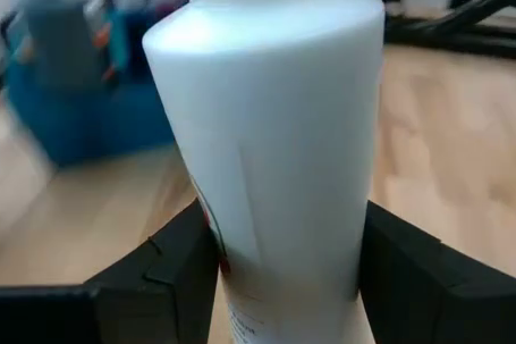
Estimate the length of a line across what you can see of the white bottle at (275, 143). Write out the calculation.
Physical size ~ 4.0 cm
Edges: (178, 143), (372, 143)
Size in pixels = 372 - 178 = 194 px
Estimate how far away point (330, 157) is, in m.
0.07
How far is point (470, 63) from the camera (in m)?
0.49
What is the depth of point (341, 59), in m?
0.06
